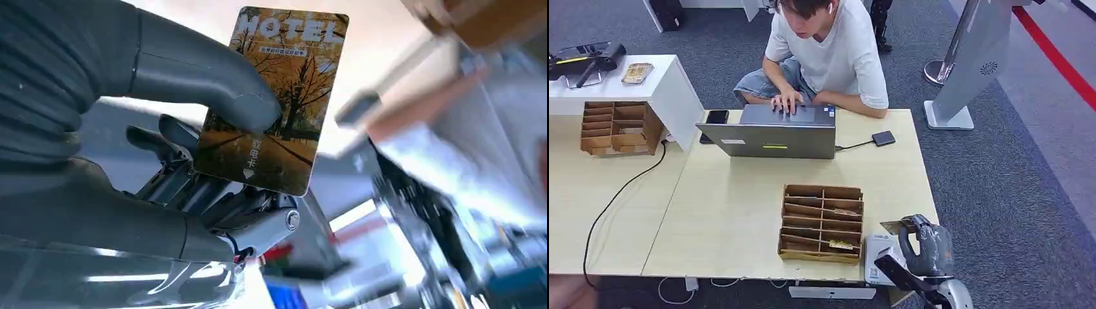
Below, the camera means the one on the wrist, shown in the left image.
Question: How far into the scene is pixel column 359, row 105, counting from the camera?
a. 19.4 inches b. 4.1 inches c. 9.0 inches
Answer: a.

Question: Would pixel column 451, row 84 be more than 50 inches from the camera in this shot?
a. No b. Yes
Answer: a.

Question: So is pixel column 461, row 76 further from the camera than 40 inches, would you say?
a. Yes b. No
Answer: b.

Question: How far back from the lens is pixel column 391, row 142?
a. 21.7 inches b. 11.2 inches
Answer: a.

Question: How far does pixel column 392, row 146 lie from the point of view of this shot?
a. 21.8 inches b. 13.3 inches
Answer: a.

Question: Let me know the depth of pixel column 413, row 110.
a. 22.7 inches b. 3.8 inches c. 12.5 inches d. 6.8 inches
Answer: a.

